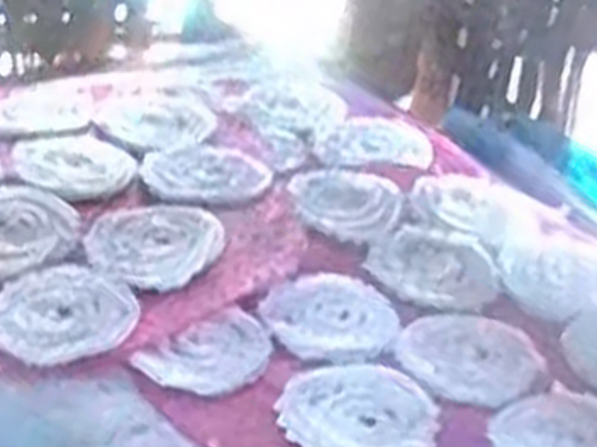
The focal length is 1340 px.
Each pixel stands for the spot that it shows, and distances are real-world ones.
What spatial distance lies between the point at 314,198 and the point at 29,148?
0.20m

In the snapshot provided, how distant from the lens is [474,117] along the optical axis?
4.361 feet

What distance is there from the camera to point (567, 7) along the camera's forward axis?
1218 millimetres

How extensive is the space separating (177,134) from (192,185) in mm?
82

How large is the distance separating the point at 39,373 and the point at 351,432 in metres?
0.17

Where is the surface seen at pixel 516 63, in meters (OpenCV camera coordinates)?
(0.205, -0.151, 1.278)

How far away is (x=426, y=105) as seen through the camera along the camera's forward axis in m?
1.38

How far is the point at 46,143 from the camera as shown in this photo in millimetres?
899

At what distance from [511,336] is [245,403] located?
0.16 meters

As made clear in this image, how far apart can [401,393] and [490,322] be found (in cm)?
9.1

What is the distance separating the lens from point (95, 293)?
752 mm

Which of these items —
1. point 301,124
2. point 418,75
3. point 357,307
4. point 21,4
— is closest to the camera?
point 357,307

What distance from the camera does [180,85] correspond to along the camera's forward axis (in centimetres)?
101.2

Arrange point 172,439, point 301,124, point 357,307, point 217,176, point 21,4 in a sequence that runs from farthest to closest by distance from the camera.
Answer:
point 21,4, point 301,124, point 217,176, point 357,307, point 172,439

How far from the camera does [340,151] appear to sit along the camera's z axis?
0.94 meters

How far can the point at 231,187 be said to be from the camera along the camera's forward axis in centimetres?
86.7

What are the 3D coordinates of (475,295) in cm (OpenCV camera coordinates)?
(10.3, 4.2, 79.8)

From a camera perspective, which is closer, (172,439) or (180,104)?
(172,439)

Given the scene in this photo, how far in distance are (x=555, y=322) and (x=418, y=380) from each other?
0.344 feet

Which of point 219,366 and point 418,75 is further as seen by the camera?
point 418,75

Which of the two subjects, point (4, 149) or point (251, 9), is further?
point (251, 9)

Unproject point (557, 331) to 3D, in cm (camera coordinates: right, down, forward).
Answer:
(14.6, 6.1, 77.9)

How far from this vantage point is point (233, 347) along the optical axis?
0.73m
